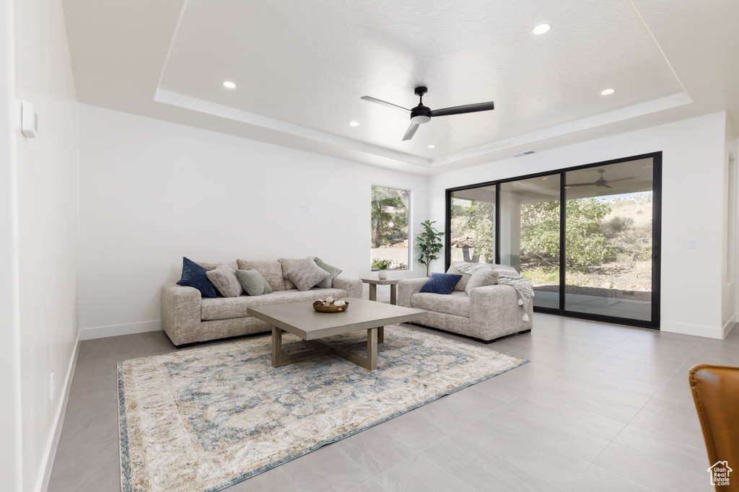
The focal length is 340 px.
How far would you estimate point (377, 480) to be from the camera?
1556 mm

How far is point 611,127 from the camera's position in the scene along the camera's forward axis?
4477mm

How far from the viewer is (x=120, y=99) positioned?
12.1ft

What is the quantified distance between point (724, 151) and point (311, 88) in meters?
4.89

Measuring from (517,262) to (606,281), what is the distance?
4.59 ft

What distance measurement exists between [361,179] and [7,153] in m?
5.51

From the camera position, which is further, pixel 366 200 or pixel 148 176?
pixel 366 200

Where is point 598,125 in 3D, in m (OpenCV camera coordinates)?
(3.01, -1.59, 4.45)

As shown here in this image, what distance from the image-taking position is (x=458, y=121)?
4621mm

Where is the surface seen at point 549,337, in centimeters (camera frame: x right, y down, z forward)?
(215, 110, 404)

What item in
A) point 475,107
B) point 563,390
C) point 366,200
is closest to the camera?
point 563,390

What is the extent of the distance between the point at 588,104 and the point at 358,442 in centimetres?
450

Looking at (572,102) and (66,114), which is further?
(572,102)

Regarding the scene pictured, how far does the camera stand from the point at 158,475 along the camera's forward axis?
156 cm

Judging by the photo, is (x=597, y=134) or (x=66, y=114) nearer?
(x=66, y=114)

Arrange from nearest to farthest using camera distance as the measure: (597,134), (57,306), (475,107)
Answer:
(57,306) → (475,107) → (597,134)

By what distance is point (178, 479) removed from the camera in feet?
5.02

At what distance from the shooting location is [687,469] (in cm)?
165

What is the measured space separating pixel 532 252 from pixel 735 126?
2.91 meters

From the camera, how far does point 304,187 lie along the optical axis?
5.59 meters

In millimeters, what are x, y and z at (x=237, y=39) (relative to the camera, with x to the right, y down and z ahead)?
(-1107, -1738, 2844)

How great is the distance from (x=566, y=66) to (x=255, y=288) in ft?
13.6

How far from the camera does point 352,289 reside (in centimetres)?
490
